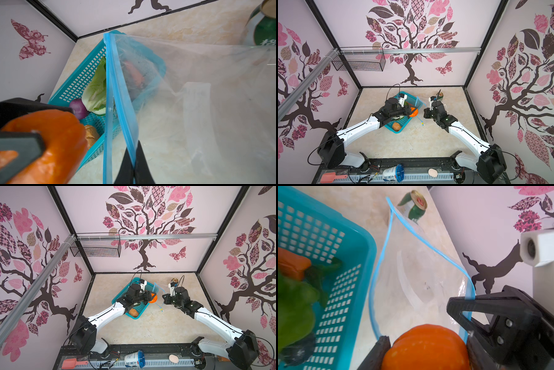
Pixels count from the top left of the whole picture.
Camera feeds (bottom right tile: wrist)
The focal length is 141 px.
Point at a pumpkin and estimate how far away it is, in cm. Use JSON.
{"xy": [424, 361], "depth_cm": 6.9}
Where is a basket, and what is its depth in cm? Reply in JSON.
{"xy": [357, 279], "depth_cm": 20.3}
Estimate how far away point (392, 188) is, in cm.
48.8
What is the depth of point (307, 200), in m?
0.18
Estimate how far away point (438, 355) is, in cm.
7.1
